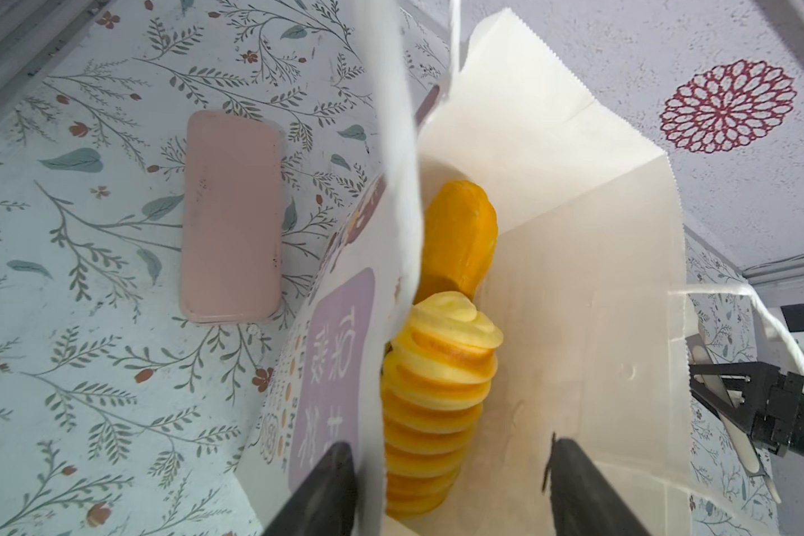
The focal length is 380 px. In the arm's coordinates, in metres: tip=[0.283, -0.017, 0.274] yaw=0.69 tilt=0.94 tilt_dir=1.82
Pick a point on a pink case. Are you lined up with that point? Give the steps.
Pink case: at (233, 220)
Spot straight below the gripper: (287, 416)
Offset right in the image ≈ -0.064 m
Offset up in the image ≈ 0.140 m
Image right, in the arm's axes = (cos(yaw), sin(yaw)) = (cos(0.69), sin(0.69)) = (0.771, 0.637)
Image up, in the arm's axes = (-sin(yaw), cos(yaw)) = (-0.637, 0.771)
Move = offset right · image right + offset up · image up = -0.064 · (0.771, 0.637) + 0.140 · (-0.637, 0.771) = (-0.139, 0.067) m
Goal = tip + move = (0.283, -0.017) + (-0.139, 0.067) = (0.144, 0.050) m
Length of the move = √((-0.139)² + 0.067²) = 0.154 m
Lined up (within 0.02 m)? 0.154 ≥ 0.02, so no
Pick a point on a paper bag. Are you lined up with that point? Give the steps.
Paper bag: at (577, 181)
Spot straight below the gripper: (287, 416)
Offset right in the image ≈ 0.109 m
Offset up in the image ≈ 0.125 m
Image right, in the arm's axes = (cos(yaw), sin(yaw)) = (cos(0.69), sin(0.69)) = (0.771, 0.637)
Image up, in the arm's axes = (-sin(yaw), cos(yaw)) = (-0.637, 0.771)
Move = offset right · image right + offset up · image up = 0.109 · (0.771, 0.637) + 0.125 · (-0.637, 0.771) = (0.004, 0.166) m
Goal = tip + move = (0.283, -0.017) + (0.004, 0.166) = (0.287, 0.149) m
Length of the move = √(0.004² + 0.166²) = 0.166 m
Lined up (within 0.02 m)? 0.166 ≥ 0.02, so no
